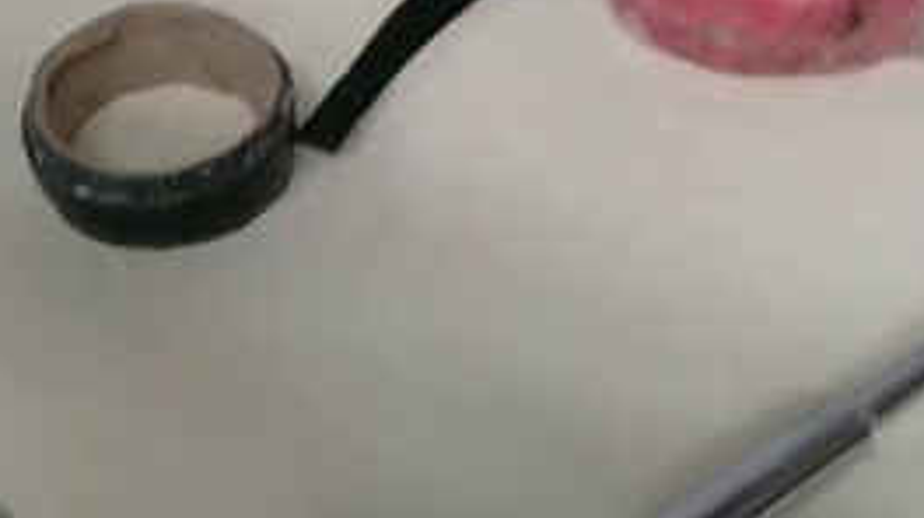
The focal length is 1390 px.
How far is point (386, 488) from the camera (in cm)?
18.7
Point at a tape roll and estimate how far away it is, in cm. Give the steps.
Location: (145, 47)
Endpoints: (22, 126), (295, 126)
Size in the image = 295 - 22 = 273 px
Actual size: about 4.1 cm
Depth = focal length * actual size / size in the image = 1390 * 4.1 / 273 = 20.9 cm
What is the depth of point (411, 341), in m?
0.202
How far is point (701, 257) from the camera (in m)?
0.209
